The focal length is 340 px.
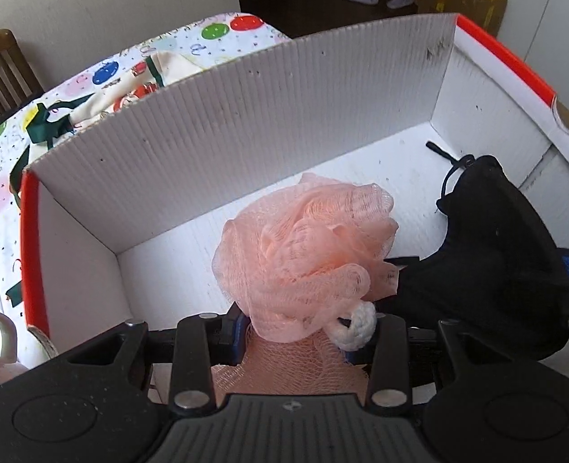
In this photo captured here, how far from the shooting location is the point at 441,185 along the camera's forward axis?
22.0cm

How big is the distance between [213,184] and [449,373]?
0.17 meters

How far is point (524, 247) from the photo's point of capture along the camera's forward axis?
11.6 cm

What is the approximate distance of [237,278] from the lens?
108 mm

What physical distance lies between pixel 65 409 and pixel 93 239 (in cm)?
15.8

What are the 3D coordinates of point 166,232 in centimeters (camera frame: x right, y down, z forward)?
(-8.0, 0.1, 21.8)

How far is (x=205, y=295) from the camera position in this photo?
0.648 ft

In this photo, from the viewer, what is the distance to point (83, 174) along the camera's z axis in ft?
0.49

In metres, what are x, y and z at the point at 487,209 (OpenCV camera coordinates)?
(0.091, -0.009, 0.132)

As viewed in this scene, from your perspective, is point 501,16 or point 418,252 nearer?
point 418,252

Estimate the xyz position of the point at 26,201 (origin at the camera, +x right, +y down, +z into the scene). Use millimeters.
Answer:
(-118, -12, 121)

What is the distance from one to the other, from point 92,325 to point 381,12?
2.04 meters

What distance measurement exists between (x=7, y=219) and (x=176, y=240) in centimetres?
19.6

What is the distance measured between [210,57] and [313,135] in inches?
7.35

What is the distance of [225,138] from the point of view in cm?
17.8

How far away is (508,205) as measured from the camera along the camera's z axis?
0.394 feet

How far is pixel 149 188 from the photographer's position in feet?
0.59

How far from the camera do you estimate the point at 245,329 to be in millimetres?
108

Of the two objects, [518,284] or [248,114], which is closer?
[518,284]

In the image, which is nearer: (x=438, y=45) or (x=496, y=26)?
(x=438, y=45)

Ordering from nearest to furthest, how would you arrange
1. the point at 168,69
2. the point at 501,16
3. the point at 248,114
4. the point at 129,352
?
the point at 129,352
the point at 248,114
the point at 168,69
the point at 501,16

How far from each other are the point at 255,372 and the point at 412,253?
13.3 centimetres

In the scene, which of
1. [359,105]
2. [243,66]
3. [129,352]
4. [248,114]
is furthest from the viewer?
[359,105]
